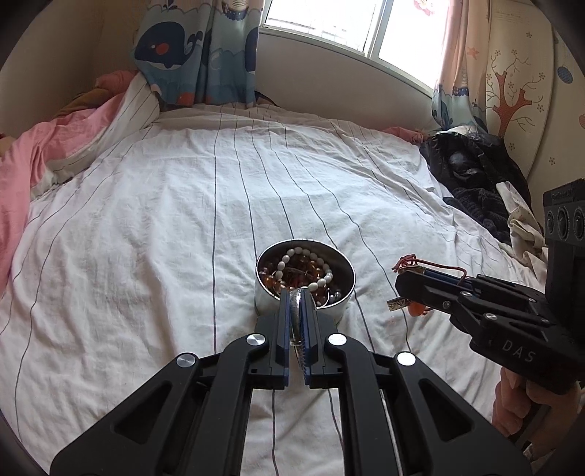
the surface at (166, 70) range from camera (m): 0.57
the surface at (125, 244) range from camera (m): 0.21
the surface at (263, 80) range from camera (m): 0.83
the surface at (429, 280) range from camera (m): 0.12
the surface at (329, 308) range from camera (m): 0.18
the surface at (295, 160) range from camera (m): 0.57
